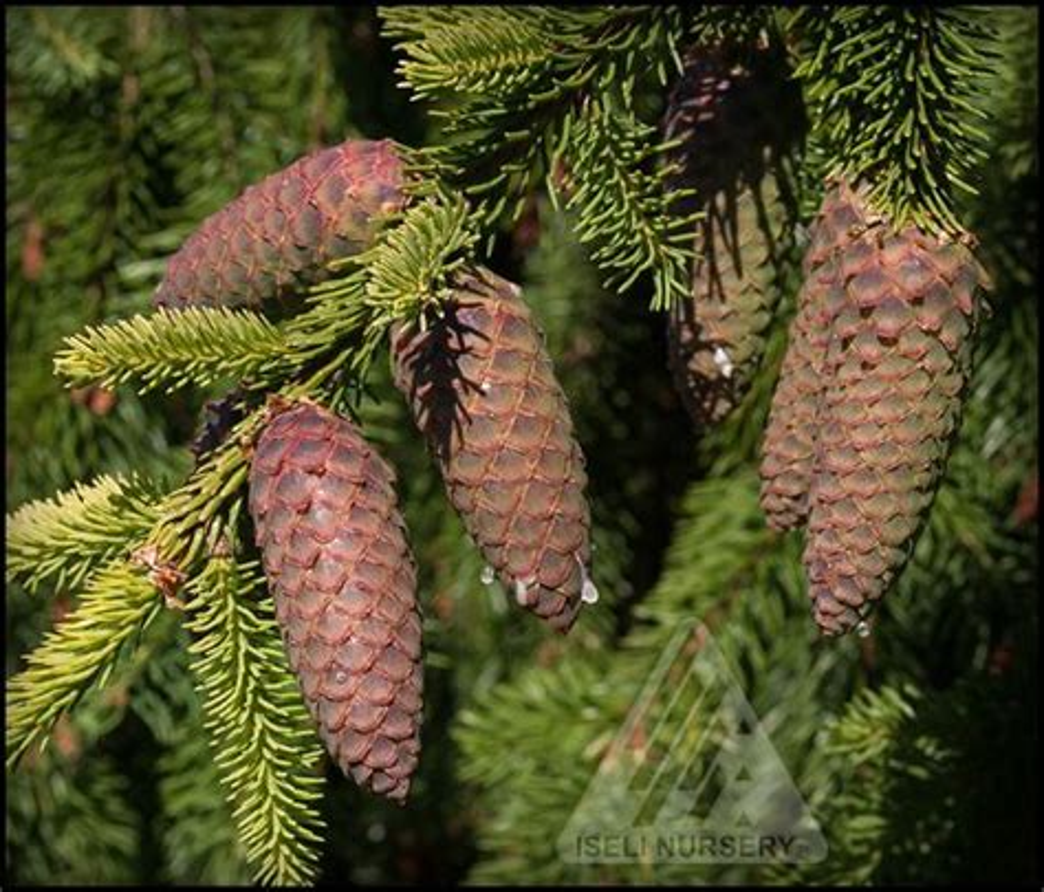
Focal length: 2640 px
1. What's the end-to-end length of the spruce branch seen at [254, 723]? Use centimetres.
9.1
2. To grasp the pine cone seen at [884, 410], what opening width is needed? Use centimetres.
3.5
3. what is distance of the pine cone seen at [884, 410] to the camera
Use centimetres.
69.1
4. I'd like to know the width of the spruce branch seen at [254, 723]. Use centimetres.
2.6
5. Check the length of the pine cone seen at [884, 410]. Use centimetres.
10.7
